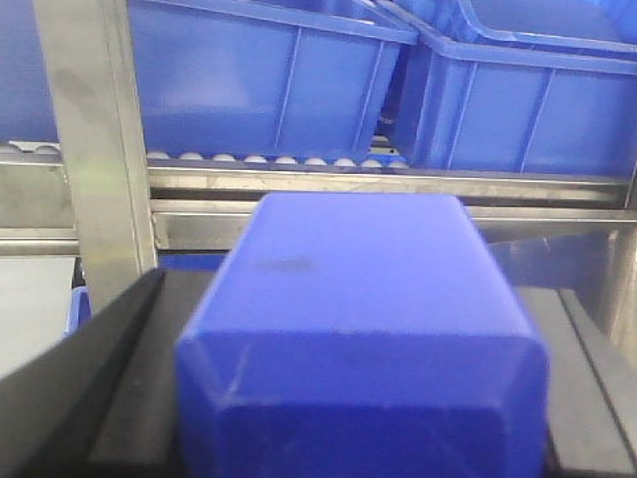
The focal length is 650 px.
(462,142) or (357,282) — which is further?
(462,142)

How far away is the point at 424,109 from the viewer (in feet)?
2.421

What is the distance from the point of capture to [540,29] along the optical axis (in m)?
0.967

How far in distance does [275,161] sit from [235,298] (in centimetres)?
67.1

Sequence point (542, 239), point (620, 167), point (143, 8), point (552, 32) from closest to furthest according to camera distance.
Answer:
1. point (143, 8)
2. point (542, 239)
3. point (620, 167)
4. point (552, 32)

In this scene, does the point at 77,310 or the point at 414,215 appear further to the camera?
the point at 77,310

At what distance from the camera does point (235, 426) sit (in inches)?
2.79

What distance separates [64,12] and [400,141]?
0.430 m

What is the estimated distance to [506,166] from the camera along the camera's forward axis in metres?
0.778

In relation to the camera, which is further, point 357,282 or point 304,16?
point 304,16

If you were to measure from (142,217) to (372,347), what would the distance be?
1.824 ft

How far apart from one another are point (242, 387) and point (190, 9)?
24.23 inches

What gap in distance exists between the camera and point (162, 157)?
0.682 meters

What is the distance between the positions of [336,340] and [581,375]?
0.123ft

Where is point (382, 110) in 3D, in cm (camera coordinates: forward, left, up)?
(81.3, -8.1, 16.2)

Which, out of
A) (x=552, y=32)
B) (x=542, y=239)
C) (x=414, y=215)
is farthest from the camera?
(x=552, y=32)

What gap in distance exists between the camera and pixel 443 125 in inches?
28.71

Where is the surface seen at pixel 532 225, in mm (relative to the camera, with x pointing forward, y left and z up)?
(738, -243, 16)

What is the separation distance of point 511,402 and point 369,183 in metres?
0.639

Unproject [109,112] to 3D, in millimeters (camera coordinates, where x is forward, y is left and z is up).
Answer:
(544, 173, 105)

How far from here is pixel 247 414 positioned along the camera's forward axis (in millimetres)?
71

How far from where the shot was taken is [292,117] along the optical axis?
729 millimetres

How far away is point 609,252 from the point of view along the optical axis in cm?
71.4
